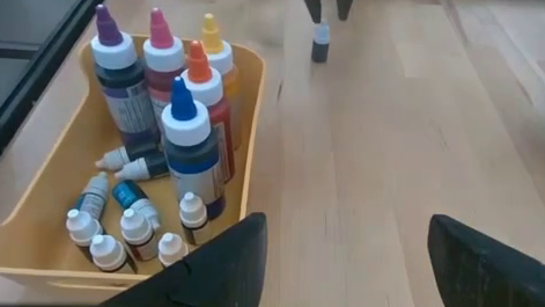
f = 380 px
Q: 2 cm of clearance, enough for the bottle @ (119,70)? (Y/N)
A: N
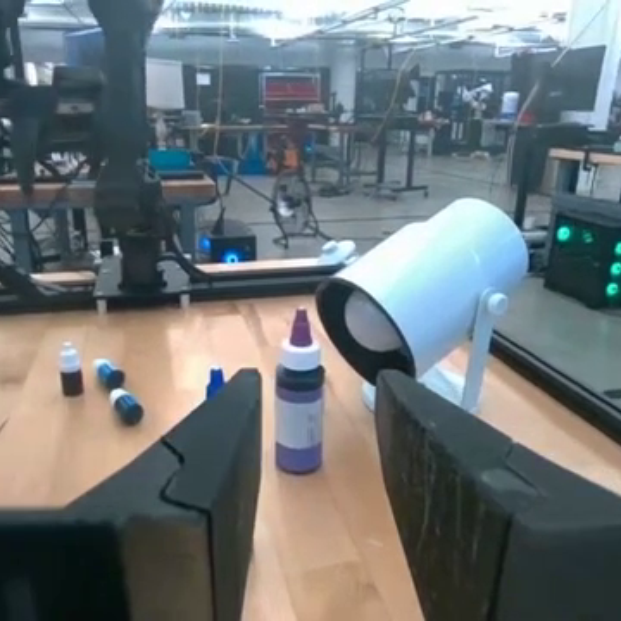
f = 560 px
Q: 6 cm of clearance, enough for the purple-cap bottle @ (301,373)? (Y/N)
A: Y
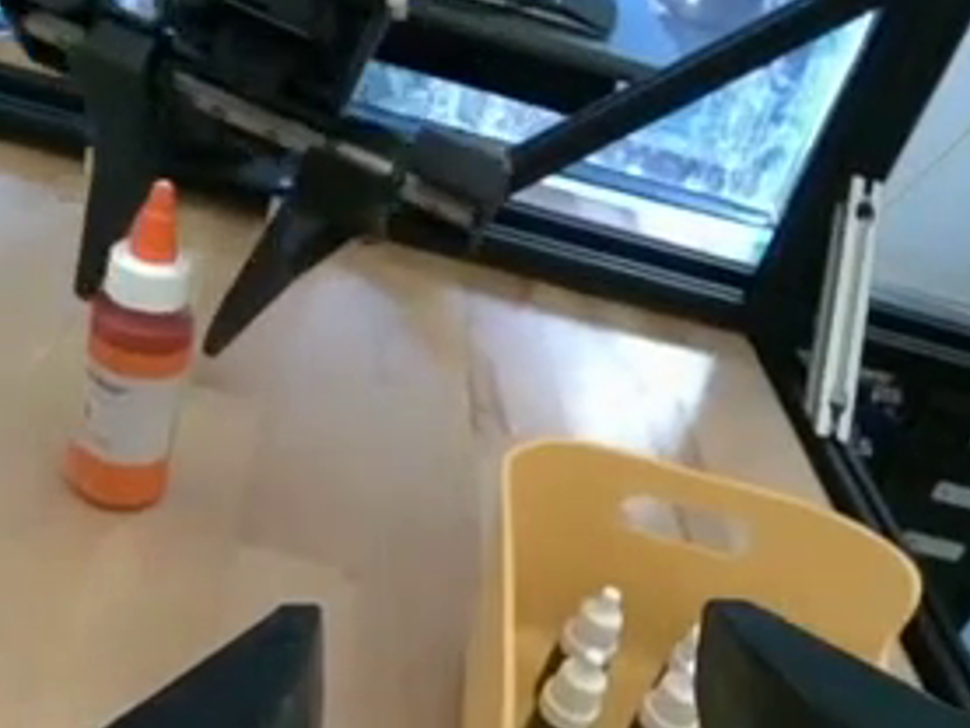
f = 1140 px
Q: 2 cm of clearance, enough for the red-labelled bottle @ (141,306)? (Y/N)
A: N
